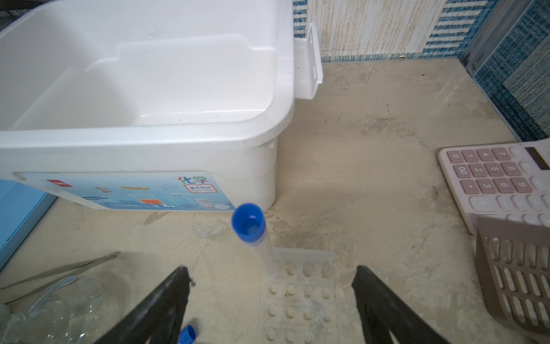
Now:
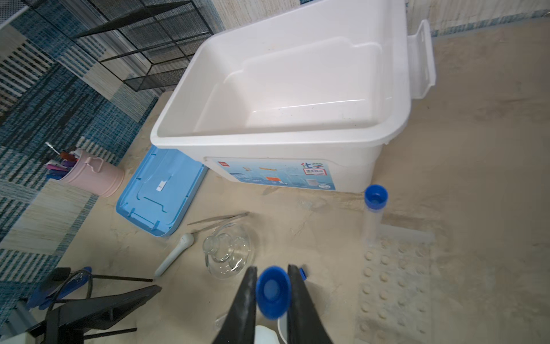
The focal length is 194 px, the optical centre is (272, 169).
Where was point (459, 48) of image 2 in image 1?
[346, 73]
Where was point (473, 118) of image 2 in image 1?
[360, 132]
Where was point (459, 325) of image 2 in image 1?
out of view
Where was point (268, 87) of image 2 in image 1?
[158, 85]
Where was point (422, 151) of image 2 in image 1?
[323, 162]
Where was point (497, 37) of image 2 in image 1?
[370, 69]
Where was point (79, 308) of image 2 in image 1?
out of view
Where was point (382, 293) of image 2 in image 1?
[289, 335]
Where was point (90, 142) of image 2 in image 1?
out of view
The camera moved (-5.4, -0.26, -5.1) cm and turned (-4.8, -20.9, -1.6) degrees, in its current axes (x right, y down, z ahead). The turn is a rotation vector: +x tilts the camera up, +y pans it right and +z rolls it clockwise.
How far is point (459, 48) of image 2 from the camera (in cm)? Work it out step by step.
In image 1: (346, 73)
Lens distortion: small, but non-square pixels can throw off triangulation
Estimated depth ~ 35.2 cm
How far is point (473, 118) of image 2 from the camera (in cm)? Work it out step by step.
In image 1: (360, 132)
Lens distortion: small
Corrected for the turn = (360, 132) rotated by (4.8, 20.9, 1.6) degrees = (474, 105)
Disparity in y = 105 - 118 = -13 px
Pixels from centre = 105 - 169 = -64 px
Depth = (focal length * move down - pixels from centre * move ahead) / disparity = (194 * (-0.26) - (-64) * (-5.1)) / (-13) = (-50.44 - 326.4) / (-13) = -376.84 / (-13) = 29.0 cm
